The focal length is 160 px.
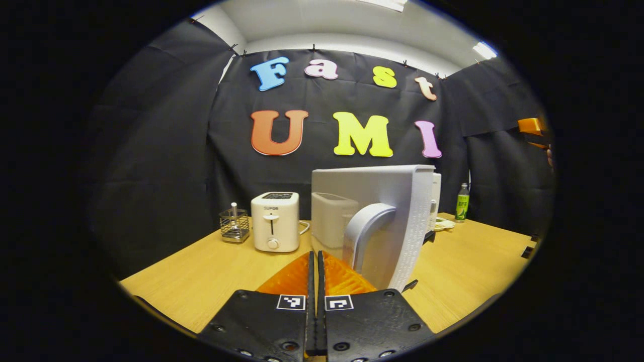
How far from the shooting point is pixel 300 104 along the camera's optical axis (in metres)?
0.757

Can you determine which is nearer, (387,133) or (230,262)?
(230,262)

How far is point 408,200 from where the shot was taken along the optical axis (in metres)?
0.105

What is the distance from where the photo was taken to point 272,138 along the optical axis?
2.427 ft

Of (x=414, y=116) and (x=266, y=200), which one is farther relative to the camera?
(x=414, y=116)

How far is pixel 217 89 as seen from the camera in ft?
2.158

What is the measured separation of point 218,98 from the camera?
68.3 cm

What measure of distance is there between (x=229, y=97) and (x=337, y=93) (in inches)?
24.94

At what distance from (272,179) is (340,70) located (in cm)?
86.8

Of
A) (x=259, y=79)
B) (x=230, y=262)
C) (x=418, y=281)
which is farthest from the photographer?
(x=259, y=79)

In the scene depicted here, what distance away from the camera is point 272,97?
0.737m

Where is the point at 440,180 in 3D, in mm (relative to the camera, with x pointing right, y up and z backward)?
(368, 8, -390)

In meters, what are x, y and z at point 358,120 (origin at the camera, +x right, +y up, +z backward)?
(0.210, 0.383, -0.796)

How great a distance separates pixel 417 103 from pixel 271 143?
964 millimetres

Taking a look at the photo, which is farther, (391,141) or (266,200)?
(391,141)

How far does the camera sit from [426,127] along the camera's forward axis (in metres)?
0.796

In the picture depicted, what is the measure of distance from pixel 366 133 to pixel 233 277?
2.839 ft

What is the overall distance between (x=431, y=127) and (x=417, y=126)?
12.4 centimetres

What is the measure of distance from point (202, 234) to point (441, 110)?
1710 millimetres

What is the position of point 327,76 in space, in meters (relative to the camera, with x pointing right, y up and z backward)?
(0.049, 0.731, -0.773)

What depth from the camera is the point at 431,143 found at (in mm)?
797

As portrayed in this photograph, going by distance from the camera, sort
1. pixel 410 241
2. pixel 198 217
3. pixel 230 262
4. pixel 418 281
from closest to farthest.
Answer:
1. pixel 410 241
2. pixel 418 281
3. pixel 230 262
4. pixel 198 217

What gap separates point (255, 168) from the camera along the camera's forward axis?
2.375 ft
